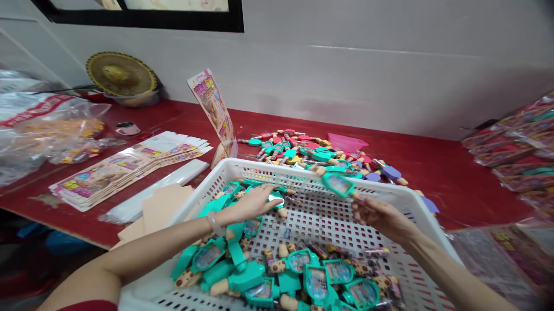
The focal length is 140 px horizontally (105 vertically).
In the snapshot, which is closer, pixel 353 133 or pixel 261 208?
pixel 261 208

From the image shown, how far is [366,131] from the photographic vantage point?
1.039m

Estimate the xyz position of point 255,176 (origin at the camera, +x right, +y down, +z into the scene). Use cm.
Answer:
(-6.8, 10.5, 52.5)

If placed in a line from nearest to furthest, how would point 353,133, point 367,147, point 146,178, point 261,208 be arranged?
point 261,208 → point 146,178 → point 367,147 → point 353,133

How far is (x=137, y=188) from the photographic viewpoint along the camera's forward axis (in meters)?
0.569

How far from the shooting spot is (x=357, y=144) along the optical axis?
765 millimetres

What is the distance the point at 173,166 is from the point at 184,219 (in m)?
0.442

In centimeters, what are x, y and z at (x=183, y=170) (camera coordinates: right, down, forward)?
(-40.3, 8.6, 61.3)

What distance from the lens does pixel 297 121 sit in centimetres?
110.3

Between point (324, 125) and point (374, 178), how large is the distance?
2.035 feet

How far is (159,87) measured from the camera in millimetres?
1127

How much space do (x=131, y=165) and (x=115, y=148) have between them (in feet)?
0.783

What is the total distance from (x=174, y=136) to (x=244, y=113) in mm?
566

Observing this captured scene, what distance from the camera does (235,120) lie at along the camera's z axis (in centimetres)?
103.9

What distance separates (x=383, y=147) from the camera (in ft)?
2.873

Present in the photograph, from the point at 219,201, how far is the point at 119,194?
47.4 centimetres

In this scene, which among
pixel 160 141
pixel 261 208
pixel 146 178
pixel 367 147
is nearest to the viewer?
pixel 261 208

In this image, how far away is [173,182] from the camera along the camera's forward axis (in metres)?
0.553

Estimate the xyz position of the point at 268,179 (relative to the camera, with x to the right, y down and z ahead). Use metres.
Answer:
(-0.016, 0.120, 0.524)

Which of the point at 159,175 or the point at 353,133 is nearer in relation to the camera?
the point at 159,175

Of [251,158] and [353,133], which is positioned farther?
[353,133]

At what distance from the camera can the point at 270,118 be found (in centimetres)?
111.5

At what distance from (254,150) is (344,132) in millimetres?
691
